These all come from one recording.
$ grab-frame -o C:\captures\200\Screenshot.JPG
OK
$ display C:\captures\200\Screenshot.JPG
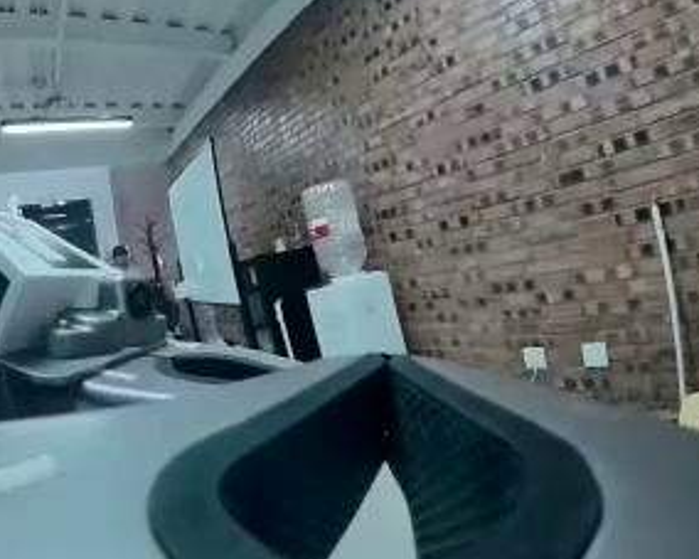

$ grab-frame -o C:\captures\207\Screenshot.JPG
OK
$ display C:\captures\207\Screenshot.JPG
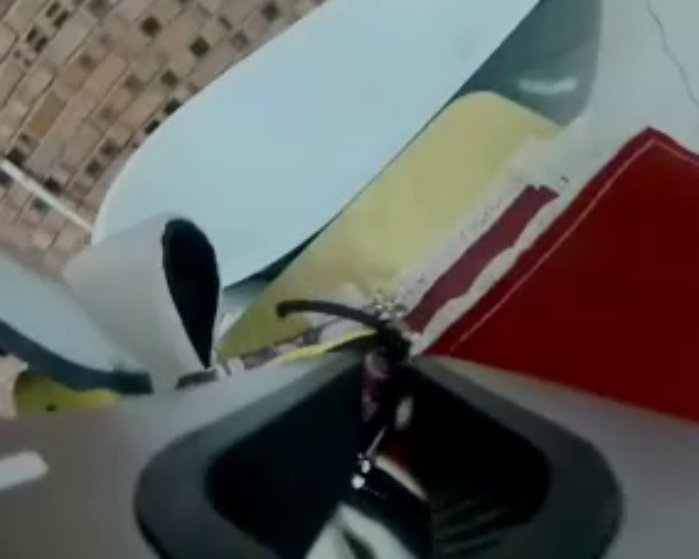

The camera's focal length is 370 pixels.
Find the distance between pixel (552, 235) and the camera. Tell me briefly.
It's 0.13 meters away.

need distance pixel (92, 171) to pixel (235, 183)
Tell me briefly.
About 0.51 meters apart.

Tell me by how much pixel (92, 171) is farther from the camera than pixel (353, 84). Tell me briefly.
Roughly 0.27 meters.

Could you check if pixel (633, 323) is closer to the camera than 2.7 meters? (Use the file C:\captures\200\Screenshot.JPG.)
Yes.

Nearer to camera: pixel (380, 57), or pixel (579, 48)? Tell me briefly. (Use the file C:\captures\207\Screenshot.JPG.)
Closer: pixel (380, 57)

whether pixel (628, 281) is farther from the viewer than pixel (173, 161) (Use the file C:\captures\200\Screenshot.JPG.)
No.

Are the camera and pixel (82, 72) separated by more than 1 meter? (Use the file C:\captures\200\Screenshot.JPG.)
Yes.

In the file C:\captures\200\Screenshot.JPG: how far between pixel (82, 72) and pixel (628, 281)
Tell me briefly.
Best guess: 3.76 meters.

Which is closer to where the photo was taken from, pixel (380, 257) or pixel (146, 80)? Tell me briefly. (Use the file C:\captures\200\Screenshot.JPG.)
The closer one is pixel (380, 257).

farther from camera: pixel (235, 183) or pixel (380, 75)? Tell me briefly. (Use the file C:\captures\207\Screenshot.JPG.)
Pixel (235, 183) is further away.

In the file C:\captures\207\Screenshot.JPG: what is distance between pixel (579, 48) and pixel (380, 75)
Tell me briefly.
Somewhere around 0.56 meters.

